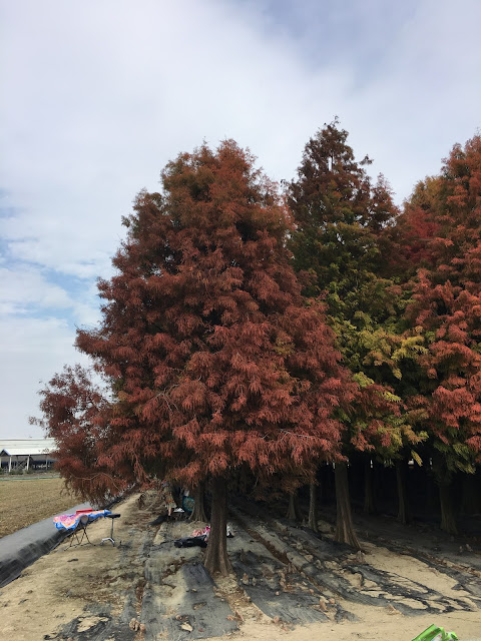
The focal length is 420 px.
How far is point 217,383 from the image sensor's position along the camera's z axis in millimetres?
10172

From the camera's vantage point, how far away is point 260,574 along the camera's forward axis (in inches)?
465

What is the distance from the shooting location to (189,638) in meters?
7.66

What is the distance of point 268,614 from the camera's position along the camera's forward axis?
8781 mm

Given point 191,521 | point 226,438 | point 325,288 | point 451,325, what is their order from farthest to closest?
point 191,521
point 325,288
point 451,325
point 226,438

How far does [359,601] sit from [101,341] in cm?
876

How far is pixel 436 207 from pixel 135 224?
11043 millimetres

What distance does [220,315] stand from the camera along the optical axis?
11812 mm

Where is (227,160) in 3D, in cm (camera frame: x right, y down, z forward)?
(-38, -488, 1284)

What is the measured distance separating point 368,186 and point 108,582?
15894 millimetres

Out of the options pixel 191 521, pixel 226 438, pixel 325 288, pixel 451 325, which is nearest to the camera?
pixel 226 438

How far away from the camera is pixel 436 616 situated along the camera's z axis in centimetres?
855

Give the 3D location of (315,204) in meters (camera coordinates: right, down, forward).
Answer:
(2.99, -4.64, 16.84)

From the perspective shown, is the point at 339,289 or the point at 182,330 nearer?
the point at 182,330

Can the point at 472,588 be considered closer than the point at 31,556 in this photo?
Yes

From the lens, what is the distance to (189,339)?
11.4m

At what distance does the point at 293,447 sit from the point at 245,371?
6.74 ft

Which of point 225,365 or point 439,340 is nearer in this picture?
point 225,365

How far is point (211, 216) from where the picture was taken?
11.8 m

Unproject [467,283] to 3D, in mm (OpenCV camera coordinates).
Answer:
(7089, -1142, 13125)

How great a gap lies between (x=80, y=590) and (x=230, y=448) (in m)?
5.58

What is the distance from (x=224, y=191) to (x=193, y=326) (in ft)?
12.7

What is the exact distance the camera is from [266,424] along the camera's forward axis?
10102 millimetres
